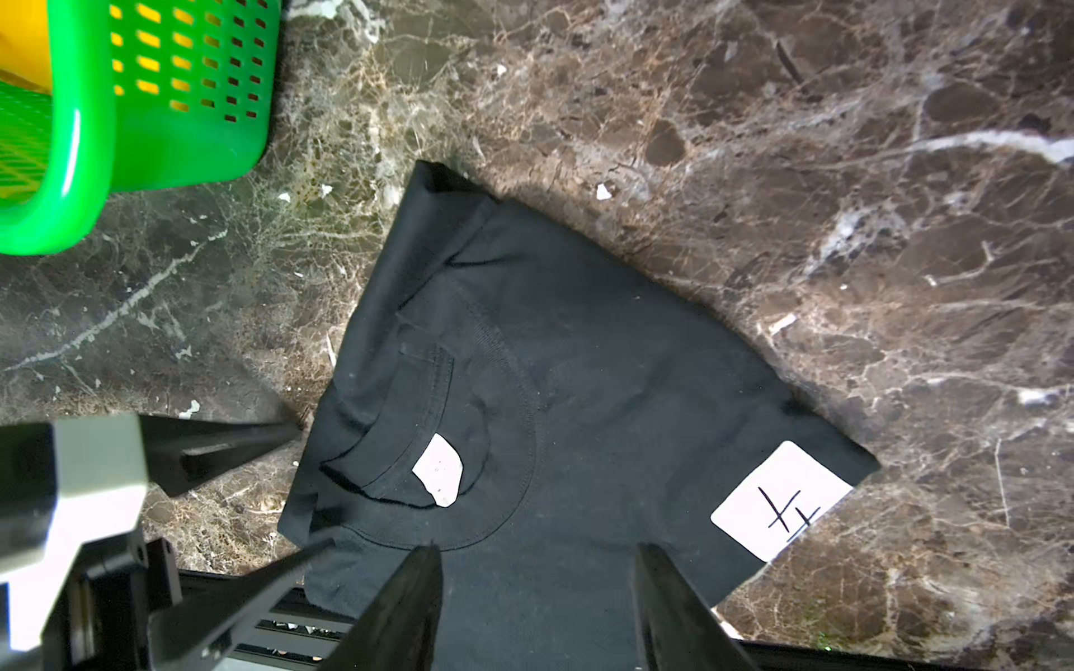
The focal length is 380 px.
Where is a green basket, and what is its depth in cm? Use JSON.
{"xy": [154, 110], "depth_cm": 15.0}
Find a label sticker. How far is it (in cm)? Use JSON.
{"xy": [788, 492], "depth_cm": 16.6}
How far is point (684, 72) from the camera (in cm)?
15.2
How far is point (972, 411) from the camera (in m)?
0.155
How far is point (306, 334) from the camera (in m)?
0.233
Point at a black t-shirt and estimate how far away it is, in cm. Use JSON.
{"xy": [609, 411], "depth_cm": 18.3}
